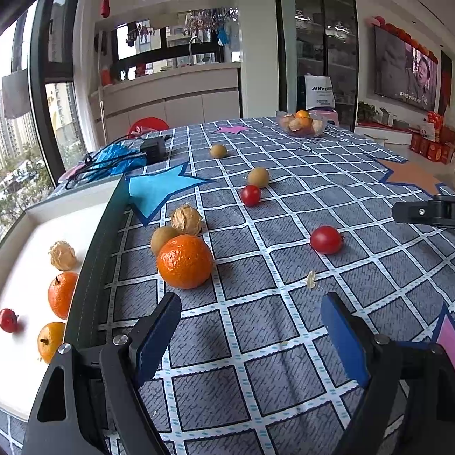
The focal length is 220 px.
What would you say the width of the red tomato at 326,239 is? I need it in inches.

approximately 1.0 in

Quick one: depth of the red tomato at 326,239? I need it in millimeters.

approximately 156 mm

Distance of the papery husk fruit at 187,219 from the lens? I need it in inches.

approximately 7.0 in

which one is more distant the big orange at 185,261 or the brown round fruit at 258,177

the brown round fruit

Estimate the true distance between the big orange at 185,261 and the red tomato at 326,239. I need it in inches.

approximately 4.0 in

